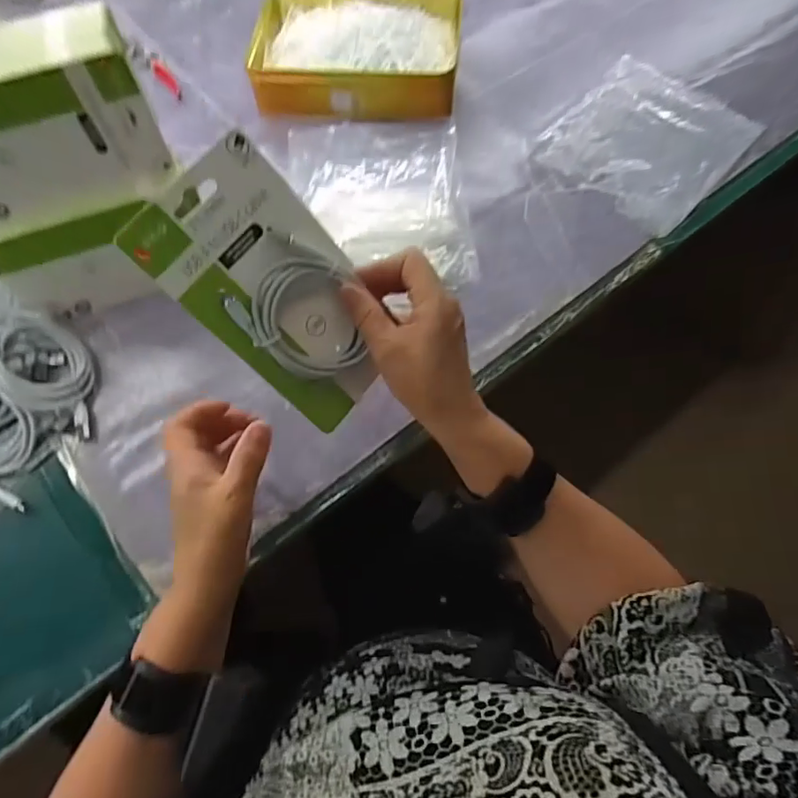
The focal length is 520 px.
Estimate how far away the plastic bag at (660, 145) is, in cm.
61.5
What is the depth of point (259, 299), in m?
0.327
